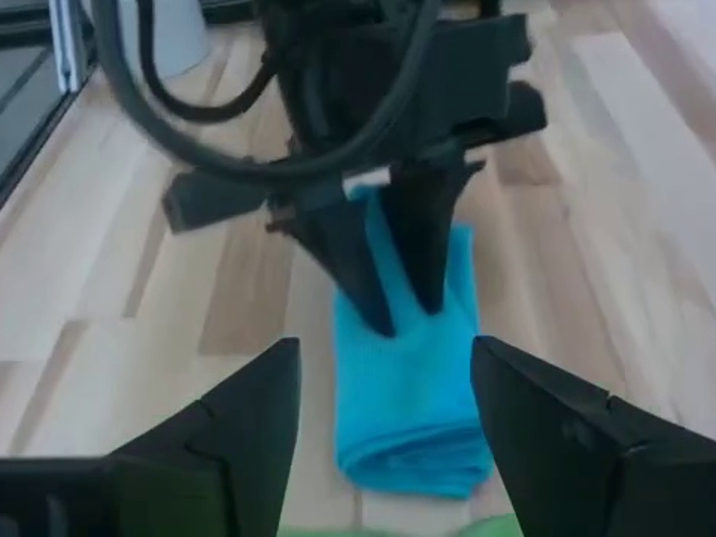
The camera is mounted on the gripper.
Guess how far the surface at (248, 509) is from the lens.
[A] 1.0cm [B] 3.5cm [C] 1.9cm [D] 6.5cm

[D] 6.5cm

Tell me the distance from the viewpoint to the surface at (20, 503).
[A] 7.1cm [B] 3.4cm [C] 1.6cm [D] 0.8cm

[B] 3.4cm

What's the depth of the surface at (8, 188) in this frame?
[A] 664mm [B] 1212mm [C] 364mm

[C] 364mm

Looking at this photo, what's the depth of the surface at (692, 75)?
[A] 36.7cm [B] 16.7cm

[A] 36.7cm

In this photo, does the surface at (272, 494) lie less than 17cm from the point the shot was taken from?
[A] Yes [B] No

[A] Yes

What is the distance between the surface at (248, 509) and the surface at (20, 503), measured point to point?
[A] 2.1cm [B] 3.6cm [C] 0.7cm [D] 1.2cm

[B] 3.6cm

